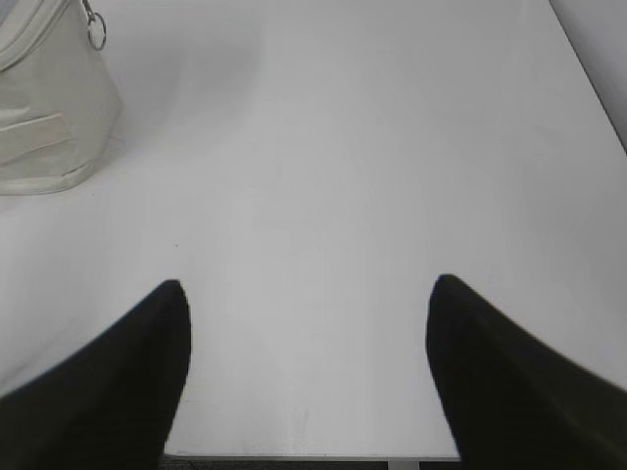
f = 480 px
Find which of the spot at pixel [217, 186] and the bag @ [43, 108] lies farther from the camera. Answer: The spot at pixel [217, 186], by depth.
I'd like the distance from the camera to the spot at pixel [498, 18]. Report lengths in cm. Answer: Around 57.4cm.
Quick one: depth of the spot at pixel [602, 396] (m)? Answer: Its depth is about 0.070m.
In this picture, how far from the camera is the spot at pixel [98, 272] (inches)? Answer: Around 15.1in.
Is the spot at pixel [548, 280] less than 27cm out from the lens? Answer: no
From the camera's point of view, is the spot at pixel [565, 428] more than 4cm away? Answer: yes
